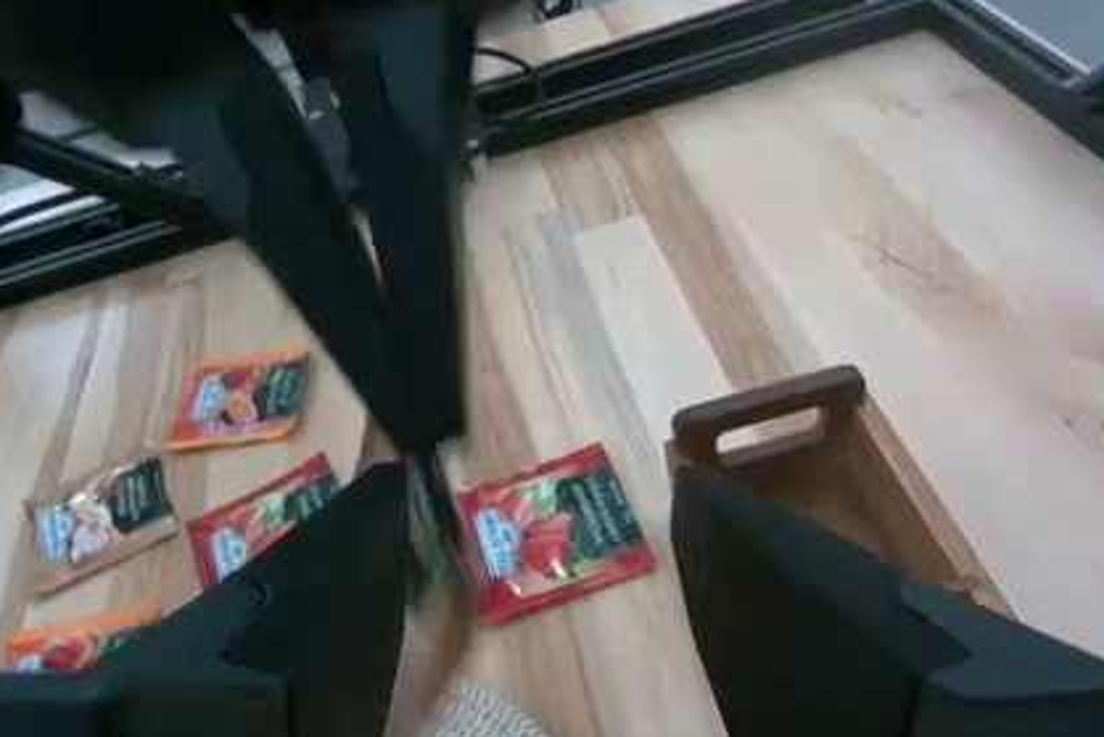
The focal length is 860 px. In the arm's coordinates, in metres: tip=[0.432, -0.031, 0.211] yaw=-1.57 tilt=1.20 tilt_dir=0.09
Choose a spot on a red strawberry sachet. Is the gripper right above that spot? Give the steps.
Red strawberry sachet: pixel (558, 548)
Spot straight below the gripper: below the image
Offset right in the image ~ -0.019 m
Offset up in the image ~ 0.137 m
Image right, in the arm's axes = (cos(yaw), sin(yaw)) = (cos(-1.57), sin(-1.57)) = (0.001, -1.000)
Image up, in the arm's axes = (-sin(yaw), cos(yaw)) = (1.000, 0.001)
Move = offset right * image right + offset up * image up = -0.019 * (0.001, -1.000) + 0.137 * (1.000, 0.001) = (0.137, 0.019) m
Goal = tip + move = (0.432, -0.031) + (0.137, 0.019) = (0.569, -0.012) m
Distance to move = sqrt(0.137**2 + 0.019**2) = 0.138 m
Lined up (within 0.02 m)? 0.138 >= 0.02, so no
